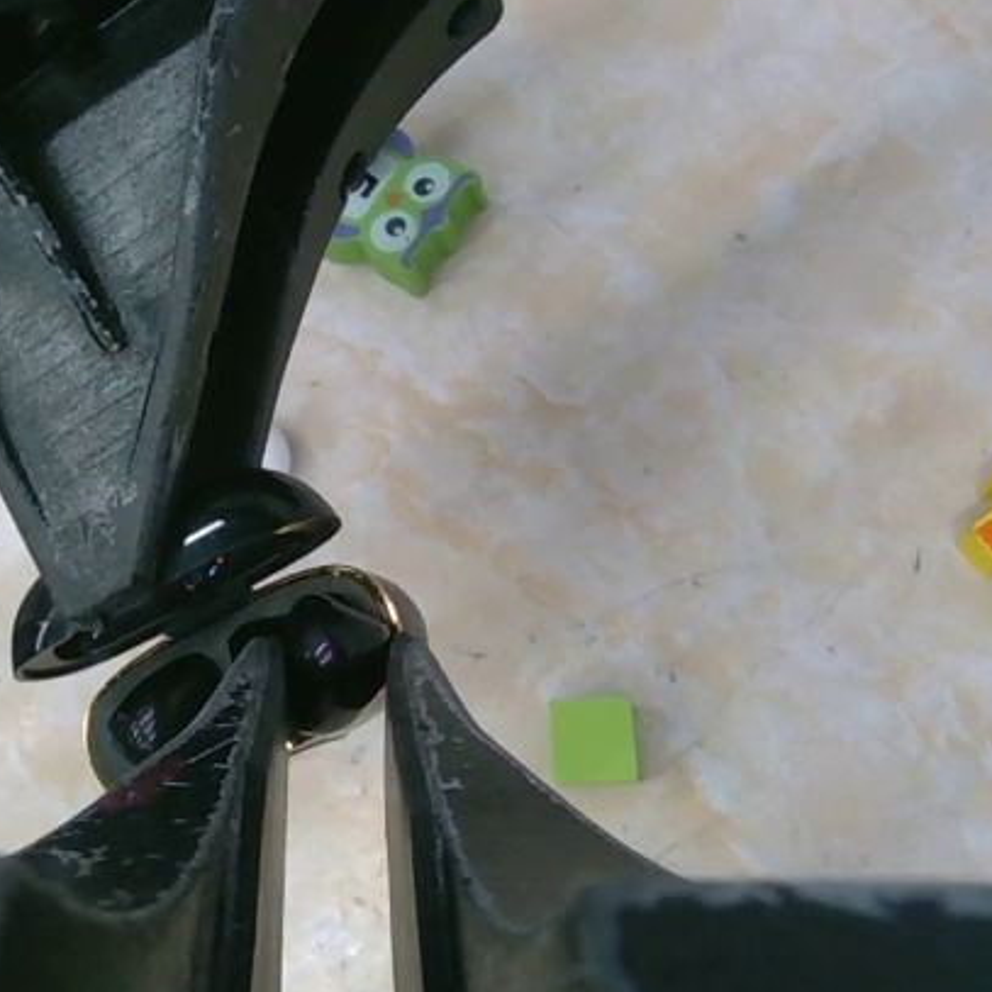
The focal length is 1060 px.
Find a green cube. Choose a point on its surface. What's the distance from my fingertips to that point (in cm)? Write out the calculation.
Where the fingertips would meet: pixel (342, 660), depth ≈ 14.9 cm
Green cube: pixel (588, 720), depth ≈ 32.0 cm
Ahead = object depth − fingertip depth = 32.0 − 14.9 = 17.1 cm
Right of the fingertips ≈ 7.0 cm
Down from the fingertips ≈ 4.2 cm
Distance = √(ahead² + right² + down²) = √(17.1² + 7.0² + 4.2²) = 18.9 cm
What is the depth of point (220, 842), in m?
0.080
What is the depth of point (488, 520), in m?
0.373
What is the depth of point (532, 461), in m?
0.375
